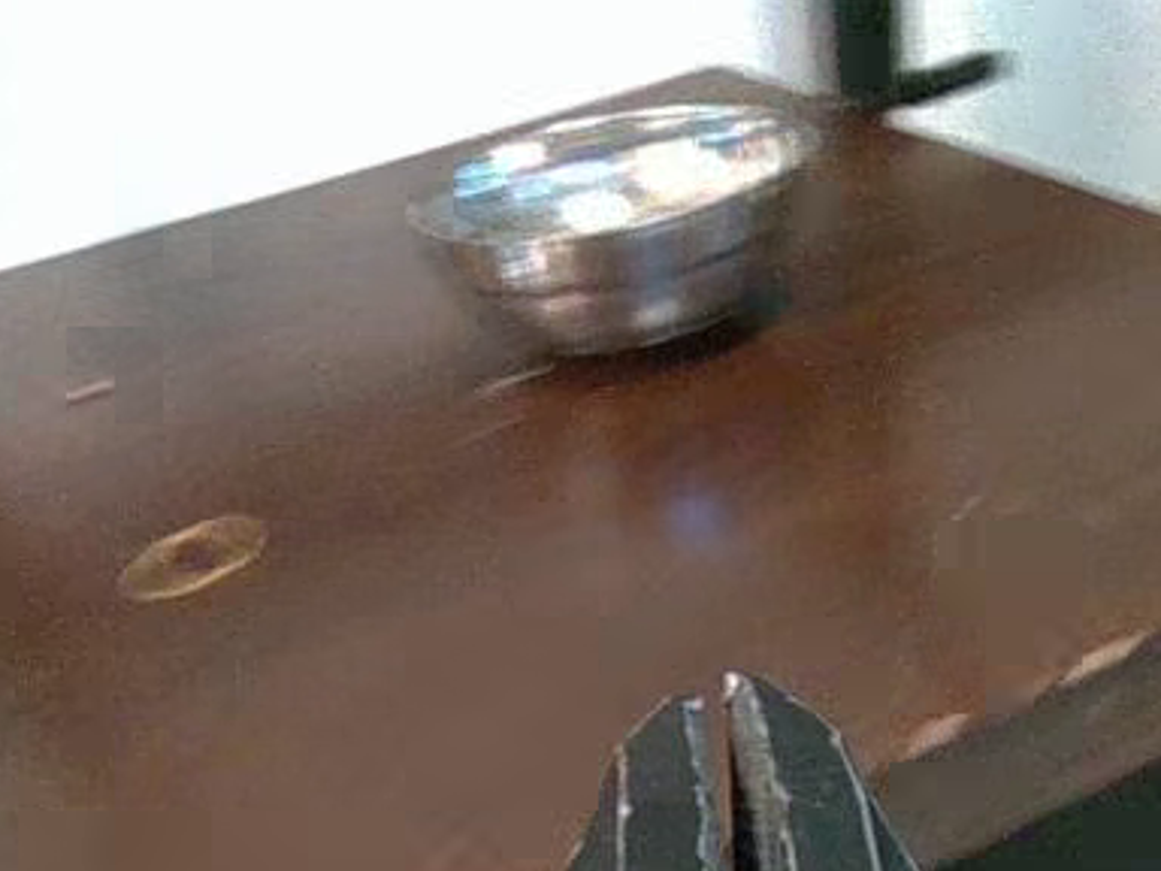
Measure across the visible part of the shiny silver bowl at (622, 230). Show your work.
Physical size ≈ 13.0 cm
Edges: (451, 256), (786, 206)
Apparent size = √((786 - 451)² + (256 - 206)²) = 339 px
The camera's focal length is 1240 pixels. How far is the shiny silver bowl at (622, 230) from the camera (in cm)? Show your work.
Distance from the camera = focal length · physical size / apparent size = 1240 · 13.0 / 339 = 47.6 cm
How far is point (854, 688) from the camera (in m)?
0.326
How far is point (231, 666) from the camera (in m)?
0.382
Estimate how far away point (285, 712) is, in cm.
36.0
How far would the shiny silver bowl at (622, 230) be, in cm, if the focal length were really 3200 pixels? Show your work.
Distance from the camera = focal length · physical size / apparent size = 3200 · 13.0 / 339 = 122.7 cm
